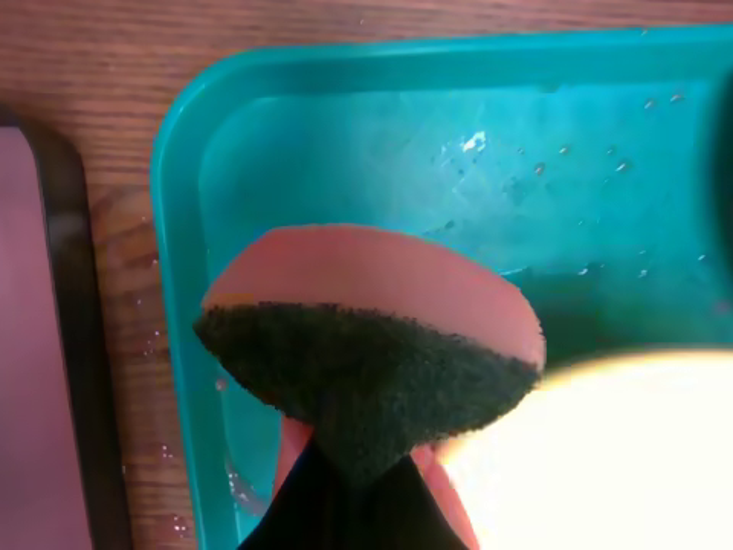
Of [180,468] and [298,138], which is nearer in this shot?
[298,138]

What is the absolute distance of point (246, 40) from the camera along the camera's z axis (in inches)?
7.45

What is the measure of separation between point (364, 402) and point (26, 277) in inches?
7.59

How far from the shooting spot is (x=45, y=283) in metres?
0.20

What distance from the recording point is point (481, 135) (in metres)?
0.20

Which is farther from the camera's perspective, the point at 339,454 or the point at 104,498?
the point at 104,498

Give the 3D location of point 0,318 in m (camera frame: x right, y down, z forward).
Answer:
(-0.155, 0.018, 0.204)

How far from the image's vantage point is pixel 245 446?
22.2cm

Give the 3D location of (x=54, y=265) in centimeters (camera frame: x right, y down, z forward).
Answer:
(-10.6, -0.3, 16.3)

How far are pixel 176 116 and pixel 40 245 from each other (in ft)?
0.27

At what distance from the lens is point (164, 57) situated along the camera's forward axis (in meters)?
0.19

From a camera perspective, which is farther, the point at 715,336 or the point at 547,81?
the point at 715,336

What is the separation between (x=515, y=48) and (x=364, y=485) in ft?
0.57

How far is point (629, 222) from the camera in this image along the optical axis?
0.21m

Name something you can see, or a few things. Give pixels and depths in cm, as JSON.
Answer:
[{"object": "sponge", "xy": [374, 344], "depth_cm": 7.0}]

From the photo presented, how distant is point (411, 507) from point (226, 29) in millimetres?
186

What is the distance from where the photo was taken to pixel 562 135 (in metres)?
0.20

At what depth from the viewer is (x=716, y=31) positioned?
7.45 inches
